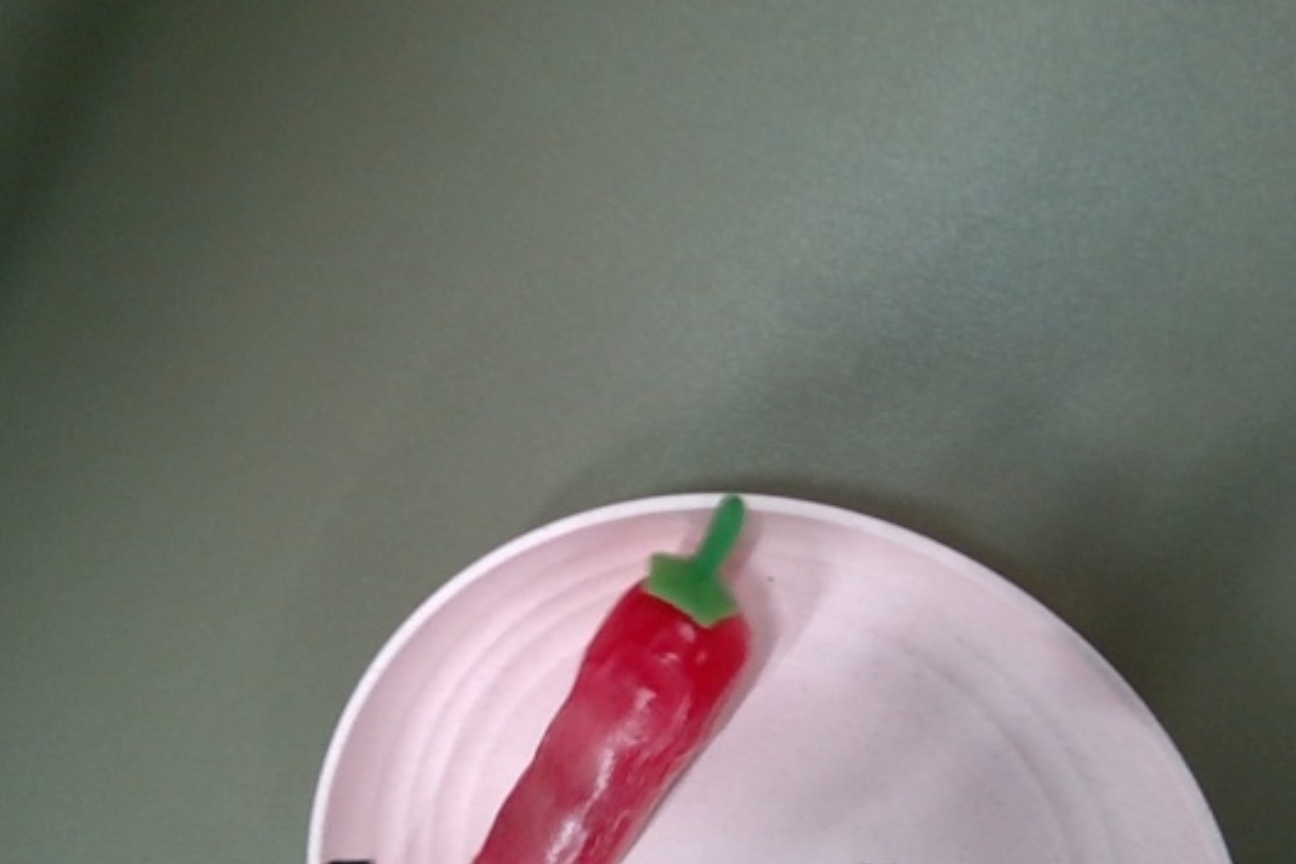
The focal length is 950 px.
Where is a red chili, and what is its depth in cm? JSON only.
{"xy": [668, 649], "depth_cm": 18.1}
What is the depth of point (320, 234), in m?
0.229
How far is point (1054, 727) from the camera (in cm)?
18.8
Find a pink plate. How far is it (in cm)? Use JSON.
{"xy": [926, 722], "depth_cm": 20.1}
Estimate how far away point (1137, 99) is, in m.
0.181
